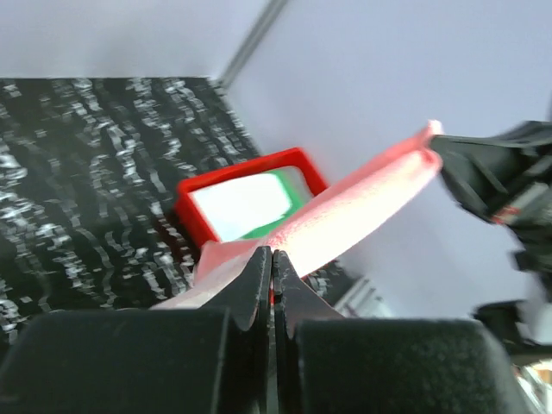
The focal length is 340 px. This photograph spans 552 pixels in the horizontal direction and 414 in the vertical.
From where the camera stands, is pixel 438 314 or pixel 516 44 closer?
pixel 516 44

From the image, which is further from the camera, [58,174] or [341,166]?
[341,166]

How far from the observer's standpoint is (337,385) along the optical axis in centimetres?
3.0

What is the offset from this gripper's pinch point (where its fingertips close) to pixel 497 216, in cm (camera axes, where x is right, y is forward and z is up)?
(19.1, 13.7, 1.4)

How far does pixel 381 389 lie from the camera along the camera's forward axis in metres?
0.03

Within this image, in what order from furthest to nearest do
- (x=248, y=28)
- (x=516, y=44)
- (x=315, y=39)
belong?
(x=248, y=28) → (x=315, y=39) → (x=516, y=44)

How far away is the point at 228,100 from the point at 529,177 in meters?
0.86

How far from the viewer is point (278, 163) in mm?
899

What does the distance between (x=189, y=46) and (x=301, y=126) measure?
0.36 m

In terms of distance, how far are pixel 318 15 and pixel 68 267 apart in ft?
2.56

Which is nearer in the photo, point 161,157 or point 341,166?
point 161,157

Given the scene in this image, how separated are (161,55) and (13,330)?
0.66 metres

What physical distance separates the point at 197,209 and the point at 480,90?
629 millimetres

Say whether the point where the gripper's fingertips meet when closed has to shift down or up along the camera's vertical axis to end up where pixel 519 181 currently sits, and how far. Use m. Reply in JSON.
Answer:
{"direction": "up", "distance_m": 0.044}

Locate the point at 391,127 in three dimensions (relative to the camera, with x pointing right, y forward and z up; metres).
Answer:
(0.277, 0.816, 0.202)

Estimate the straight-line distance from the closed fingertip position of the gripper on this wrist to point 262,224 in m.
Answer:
0.60

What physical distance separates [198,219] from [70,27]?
42.9 centimetres

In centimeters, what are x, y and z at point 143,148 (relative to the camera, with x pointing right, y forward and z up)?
(-29.2, 73.2, 13.4)

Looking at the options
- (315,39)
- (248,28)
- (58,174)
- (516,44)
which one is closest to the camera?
(58,174)

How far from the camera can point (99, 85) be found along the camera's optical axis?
2.446ft

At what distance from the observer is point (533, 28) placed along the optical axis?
2.037ft

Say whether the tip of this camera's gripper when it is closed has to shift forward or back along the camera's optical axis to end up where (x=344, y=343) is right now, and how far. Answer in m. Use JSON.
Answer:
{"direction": "back", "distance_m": 0.117}

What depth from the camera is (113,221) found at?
0.61 meters

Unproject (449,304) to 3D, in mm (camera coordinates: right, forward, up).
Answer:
(450, 870, -247)

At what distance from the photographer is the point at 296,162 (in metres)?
0.97

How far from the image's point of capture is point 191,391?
3.0 cm

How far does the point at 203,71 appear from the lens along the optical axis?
3.187 feet
